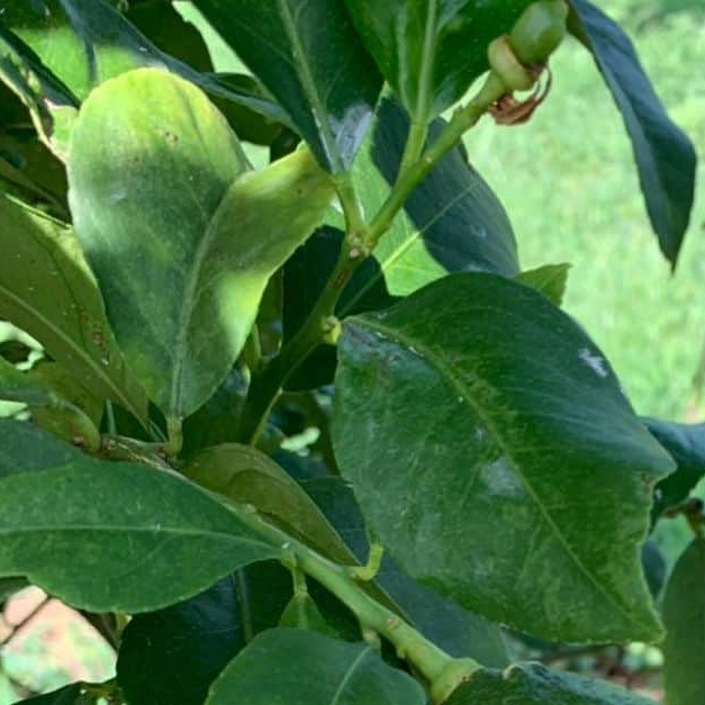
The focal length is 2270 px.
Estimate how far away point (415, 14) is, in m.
0.472
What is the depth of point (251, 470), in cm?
47.0
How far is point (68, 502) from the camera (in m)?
0.417
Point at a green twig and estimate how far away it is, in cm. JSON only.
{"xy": [363, 247], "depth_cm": 48.1}
